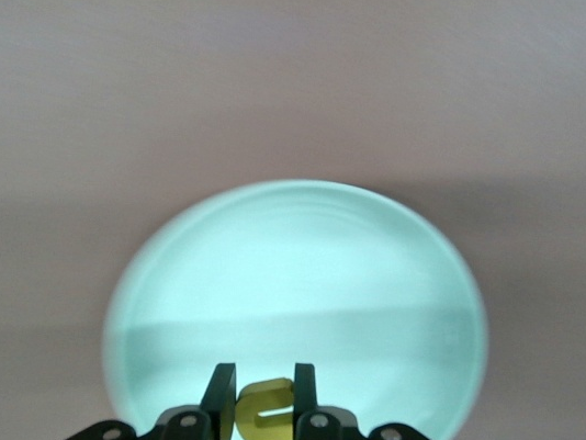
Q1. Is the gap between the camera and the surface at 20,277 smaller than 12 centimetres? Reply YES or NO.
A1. NO

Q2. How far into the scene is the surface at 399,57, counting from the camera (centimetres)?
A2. 21.4 centimetres

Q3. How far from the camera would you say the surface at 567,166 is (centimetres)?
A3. 23.1 centimetres

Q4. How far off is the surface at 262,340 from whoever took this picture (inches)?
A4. 9.5 inches

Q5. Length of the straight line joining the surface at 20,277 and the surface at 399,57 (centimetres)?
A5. 23.2 centimetres

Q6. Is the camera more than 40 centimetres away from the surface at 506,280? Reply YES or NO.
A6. NO

